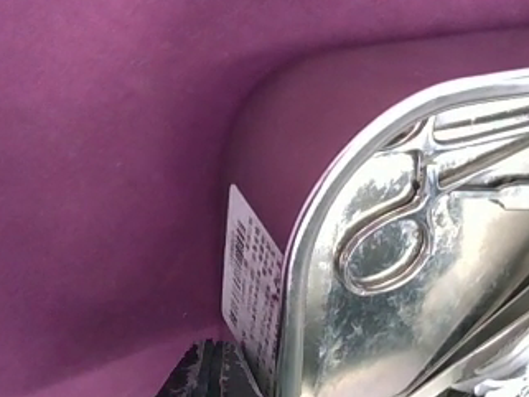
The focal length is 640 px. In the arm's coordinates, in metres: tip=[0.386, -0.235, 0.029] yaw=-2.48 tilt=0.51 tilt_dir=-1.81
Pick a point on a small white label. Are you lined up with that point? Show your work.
Small white label: pixel (252, 272)
Spot straight below the gripper: (200, 320)
Offset right in the picture ≈ 0.002 m
Offset up in the picture ≈ 0.028 m
Picture right, in the arm's axes = (cos(yaw), sin(yaw)) = (cos(-2.48), sin(-2.48)) = (-0.789, -0.614)
Picture up, in the arm's axes = (-sin(yaw), cos(yaw)) = (0.614, -0.789)
Move = offset right * picture right + offset up * picture up = 0.002 * (-0.789, -0.614) + 0.028 * (0.614, -0.789) = (0.016, -0.023) m
Target = tip + move = (0.386, -0.235) + (0.016, -0.023) = (0.402, -0.258) m
Distance to move = sqrt(0.016^2 + (-0.023)^2) = 0.028 m
Lined up (within 0.02 m)? 0.028 >= 0.02, so no
